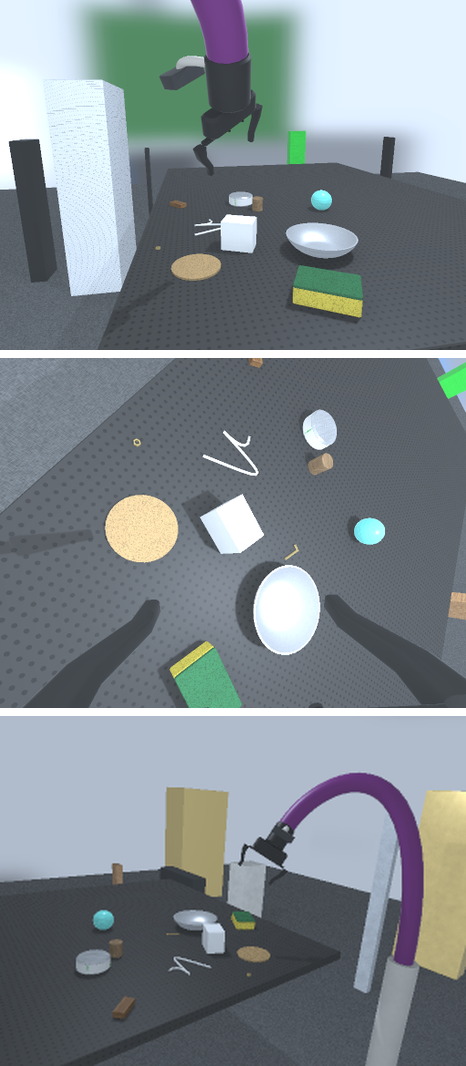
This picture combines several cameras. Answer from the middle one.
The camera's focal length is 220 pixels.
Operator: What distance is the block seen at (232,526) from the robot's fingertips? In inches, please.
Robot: about 8.0 in
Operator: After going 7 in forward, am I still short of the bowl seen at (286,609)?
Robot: yep
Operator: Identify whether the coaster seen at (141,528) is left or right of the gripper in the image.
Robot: left
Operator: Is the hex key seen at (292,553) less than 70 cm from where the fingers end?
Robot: yep
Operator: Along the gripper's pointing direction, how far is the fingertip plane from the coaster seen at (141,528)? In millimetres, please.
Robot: about 207 mm
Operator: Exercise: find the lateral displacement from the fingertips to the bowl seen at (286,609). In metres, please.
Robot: 0.111 m to the right
